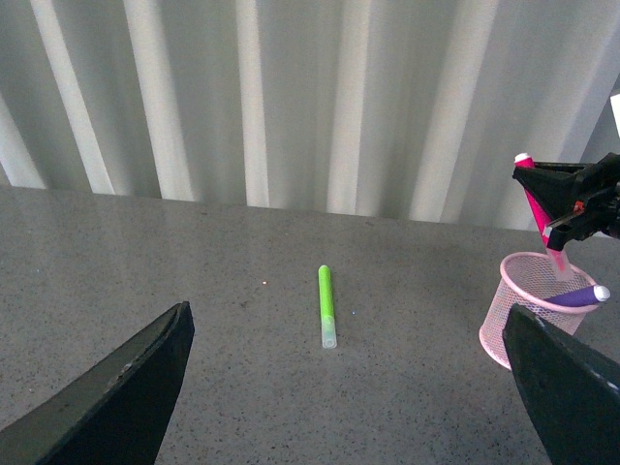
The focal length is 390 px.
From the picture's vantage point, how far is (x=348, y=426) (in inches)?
13.44

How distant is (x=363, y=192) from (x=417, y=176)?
0.309 feet

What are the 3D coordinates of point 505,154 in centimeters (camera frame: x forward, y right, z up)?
(63.3, 32.2, 13.8)

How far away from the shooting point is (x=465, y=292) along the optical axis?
0.513 metres

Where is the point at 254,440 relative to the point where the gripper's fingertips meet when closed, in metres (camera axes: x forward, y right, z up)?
(0.225, -0.056, -0.151)

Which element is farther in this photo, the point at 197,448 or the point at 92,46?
the point at 92,46

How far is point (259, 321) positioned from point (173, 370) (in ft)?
1.203

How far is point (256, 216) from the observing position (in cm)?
66.6

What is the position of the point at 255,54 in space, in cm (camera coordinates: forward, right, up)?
(54.6, -7.8, 26.0)

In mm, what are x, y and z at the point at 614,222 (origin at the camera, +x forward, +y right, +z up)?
(297, 237, 12)

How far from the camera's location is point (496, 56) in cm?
52.7

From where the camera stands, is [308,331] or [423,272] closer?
[308,331]

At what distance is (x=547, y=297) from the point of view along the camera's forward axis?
1.357ft

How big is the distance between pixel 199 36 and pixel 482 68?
1.351ft

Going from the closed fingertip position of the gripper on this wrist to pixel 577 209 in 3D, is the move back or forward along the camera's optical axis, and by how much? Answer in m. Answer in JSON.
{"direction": "forward", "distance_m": 0.203}

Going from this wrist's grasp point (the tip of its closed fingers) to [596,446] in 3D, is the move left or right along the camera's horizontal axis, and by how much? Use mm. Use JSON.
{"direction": "right", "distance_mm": 45}

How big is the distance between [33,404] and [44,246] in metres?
0.289

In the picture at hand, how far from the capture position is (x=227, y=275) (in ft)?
1.702

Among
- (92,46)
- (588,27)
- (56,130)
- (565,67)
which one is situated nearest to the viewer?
(588,27)

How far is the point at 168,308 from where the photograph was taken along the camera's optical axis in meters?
0.459

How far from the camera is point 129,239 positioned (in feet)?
1.914

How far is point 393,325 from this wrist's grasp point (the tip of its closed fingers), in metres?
0.371

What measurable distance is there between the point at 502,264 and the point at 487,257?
0.208 meters

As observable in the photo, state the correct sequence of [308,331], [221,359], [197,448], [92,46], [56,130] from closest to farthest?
1. [197,448]
2. [221,359]
3. [308,331]
4. [92,46]
5. [56,130]

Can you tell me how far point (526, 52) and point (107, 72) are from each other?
63.4 cm

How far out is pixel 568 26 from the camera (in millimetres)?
509

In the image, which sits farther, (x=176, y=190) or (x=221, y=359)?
(x=176, y=190)
